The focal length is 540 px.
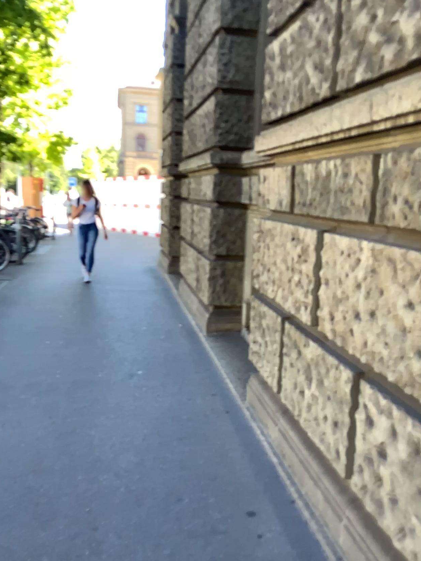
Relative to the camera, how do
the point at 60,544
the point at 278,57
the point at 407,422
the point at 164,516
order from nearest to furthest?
the point at 407,422 < the point at 60,544 < the point at 164,516 < the point at 278,57

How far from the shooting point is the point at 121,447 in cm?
303

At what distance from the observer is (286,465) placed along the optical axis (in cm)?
271

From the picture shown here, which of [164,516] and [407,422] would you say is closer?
[407,422]

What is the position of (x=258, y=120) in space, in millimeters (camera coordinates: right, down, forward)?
(426, -1423, 4805)

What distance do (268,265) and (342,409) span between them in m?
1.17

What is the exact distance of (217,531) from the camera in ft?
7.58

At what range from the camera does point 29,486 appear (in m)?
2.64

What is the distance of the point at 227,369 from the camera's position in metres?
4.31

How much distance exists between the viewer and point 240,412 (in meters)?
3.54

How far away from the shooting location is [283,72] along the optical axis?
2.94 m

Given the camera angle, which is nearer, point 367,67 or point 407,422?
point 407,422

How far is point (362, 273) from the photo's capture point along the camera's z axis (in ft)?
6.41

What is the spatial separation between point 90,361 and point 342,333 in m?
2.87

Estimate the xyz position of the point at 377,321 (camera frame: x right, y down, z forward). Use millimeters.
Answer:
(576, 140, 1851)

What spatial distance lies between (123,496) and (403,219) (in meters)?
1.82

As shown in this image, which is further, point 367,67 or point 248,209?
point 248,209

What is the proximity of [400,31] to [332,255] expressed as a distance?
862 millimetres

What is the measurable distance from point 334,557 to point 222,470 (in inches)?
32.6

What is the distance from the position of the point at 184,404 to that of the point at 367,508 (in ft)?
6.21

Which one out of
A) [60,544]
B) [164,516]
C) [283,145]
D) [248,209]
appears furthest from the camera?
[248,209]

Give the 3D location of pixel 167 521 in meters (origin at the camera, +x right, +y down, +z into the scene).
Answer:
(-0.19, 1.07, 2.38)

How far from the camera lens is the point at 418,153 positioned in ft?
5.23
